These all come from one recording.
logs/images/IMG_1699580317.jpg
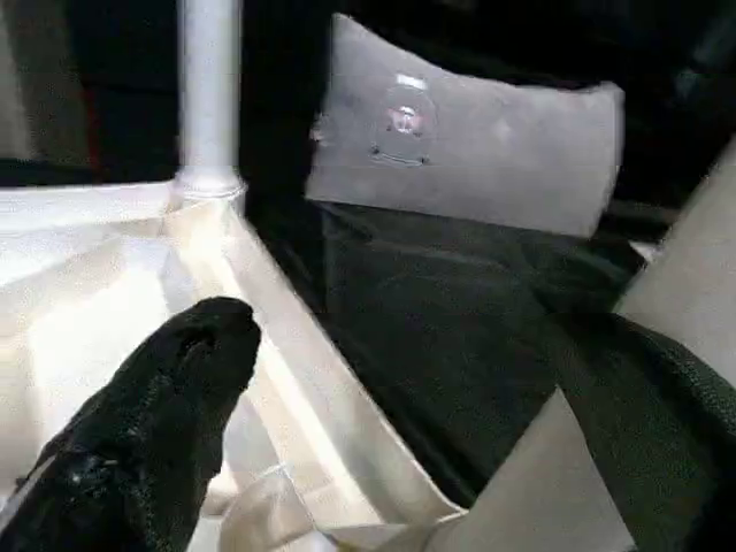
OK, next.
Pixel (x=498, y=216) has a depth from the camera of 40.0 cm.
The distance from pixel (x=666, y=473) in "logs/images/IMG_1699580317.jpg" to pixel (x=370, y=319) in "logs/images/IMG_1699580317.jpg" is 22.3 cm.
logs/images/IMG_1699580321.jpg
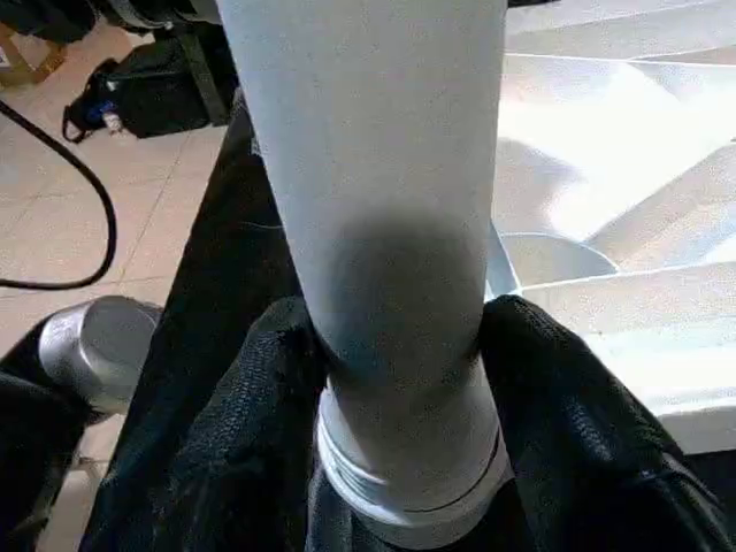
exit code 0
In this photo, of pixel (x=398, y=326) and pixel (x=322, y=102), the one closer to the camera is pixel (x=322, y=102).
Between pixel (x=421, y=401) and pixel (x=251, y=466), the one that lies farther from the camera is pixel (x=421, y=401).
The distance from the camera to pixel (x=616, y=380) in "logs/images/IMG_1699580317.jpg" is 7.3 cm.
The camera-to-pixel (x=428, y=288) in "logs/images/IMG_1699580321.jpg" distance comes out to 7.8 cm.
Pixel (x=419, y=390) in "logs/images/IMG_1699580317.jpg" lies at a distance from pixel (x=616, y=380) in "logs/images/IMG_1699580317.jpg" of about 18.0 cm.
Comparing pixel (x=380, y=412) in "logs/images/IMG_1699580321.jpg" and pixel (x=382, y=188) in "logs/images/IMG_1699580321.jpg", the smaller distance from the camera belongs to pixel (x=382, y=188) in "logs/images/IMG_1699580321.jpg".
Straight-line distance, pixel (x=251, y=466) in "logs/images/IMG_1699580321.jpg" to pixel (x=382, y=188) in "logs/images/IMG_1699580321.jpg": 4.4 cm.
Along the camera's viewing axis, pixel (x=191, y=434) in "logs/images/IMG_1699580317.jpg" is 7.2 cm out.
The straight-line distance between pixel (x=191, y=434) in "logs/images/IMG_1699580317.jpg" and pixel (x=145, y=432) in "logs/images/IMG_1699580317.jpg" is 1.3 cm.
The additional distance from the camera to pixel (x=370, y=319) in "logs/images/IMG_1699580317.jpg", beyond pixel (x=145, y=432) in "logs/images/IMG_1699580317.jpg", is 22.2 cm.
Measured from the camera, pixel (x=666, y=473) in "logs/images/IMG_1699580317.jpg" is 6.2 cm away.
